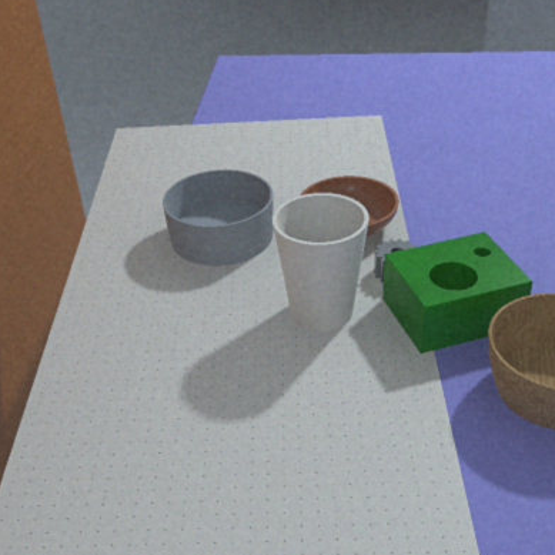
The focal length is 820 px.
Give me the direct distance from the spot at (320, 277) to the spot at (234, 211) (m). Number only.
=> 0.197
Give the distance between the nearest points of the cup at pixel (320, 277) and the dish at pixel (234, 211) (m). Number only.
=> 0.066
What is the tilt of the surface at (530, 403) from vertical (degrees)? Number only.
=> 14
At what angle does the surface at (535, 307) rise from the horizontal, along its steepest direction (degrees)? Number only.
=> 82
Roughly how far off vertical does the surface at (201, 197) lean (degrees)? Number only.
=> 4
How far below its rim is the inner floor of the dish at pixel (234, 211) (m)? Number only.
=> 0.034
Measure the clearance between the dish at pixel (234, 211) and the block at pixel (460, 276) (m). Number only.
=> 0.122
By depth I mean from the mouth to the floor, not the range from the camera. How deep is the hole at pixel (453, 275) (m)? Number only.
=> 0.019
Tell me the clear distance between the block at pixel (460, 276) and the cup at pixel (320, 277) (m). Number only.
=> 0.022
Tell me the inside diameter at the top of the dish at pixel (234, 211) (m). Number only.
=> 0.094
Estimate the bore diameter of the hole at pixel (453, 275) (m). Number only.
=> 0.036
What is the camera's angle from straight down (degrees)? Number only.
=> 54
